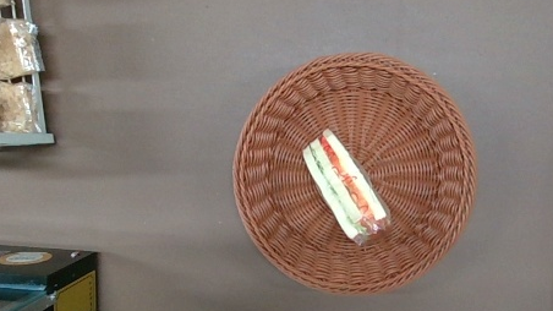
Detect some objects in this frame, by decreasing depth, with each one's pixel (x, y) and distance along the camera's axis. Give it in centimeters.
brown wicker basket: [414, 142]; 60.5 cm
wrapped sandwich: [344, 186]; 53.6 cm

